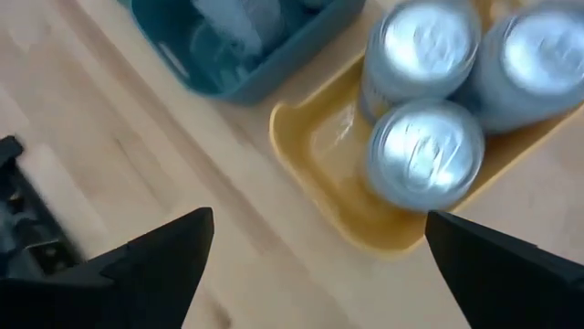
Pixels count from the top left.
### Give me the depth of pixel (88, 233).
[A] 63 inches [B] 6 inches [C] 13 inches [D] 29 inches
C

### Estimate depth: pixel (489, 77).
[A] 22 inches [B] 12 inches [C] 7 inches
C

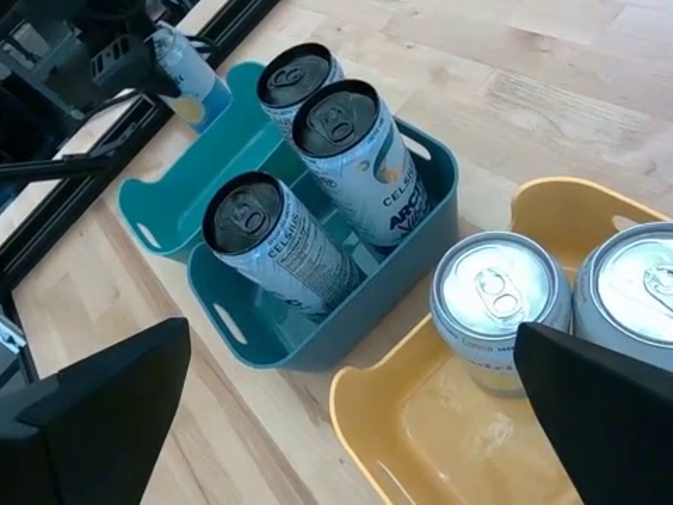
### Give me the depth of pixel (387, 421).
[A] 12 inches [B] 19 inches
A

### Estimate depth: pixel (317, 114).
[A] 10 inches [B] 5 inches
A

